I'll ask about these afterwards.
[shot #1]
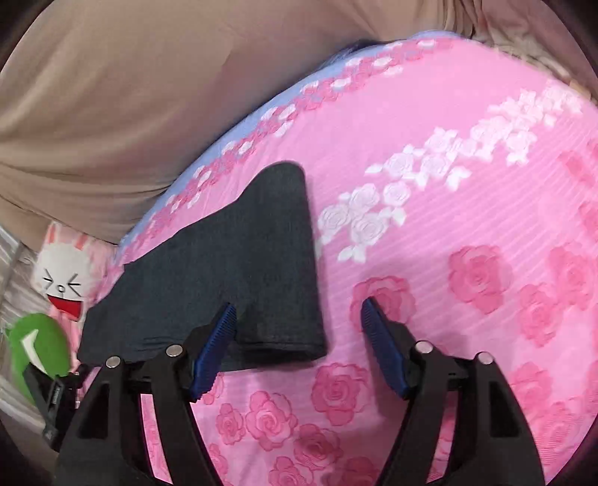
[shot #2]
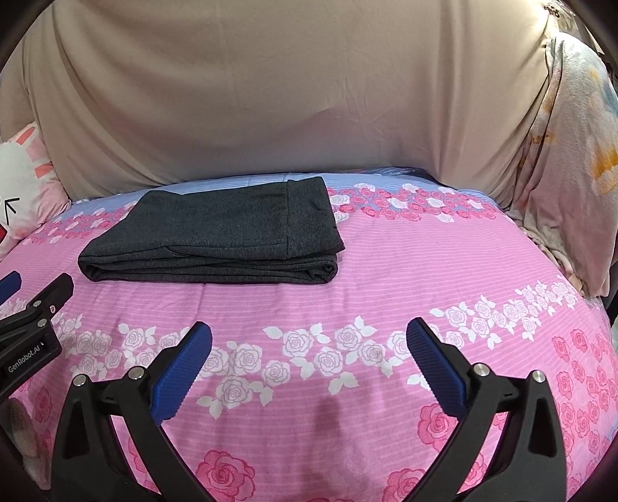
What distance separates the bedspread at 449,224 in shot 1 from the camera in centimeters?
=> 10.9 cm
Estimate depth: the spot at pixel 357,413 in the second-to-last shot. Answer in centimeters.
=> 8.5 cm
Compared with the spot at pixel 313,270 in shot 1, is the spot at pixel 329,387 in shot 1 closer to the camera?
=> Yep
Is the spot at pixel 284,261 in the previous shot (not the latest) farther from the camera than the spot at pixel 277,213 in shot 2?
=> Nope
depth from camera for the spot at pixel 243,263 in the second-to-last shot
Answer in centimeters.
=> 17.1 cm
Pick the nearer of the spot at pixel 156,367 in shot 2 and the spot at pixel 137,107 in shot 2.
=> The spot at pixel 156,367 in shot 2
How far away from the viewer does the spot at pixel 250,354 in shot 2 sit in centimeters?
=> 15.7 cm
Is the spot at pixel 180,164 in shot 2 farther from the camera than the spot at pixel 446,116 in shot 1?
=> Yep
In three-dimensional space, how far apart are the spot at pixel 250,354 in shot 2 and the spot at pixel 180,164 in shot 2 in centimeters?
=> 43.1 cm
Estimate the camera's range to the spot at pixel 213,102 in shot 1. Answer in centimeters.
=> 36.9 cm
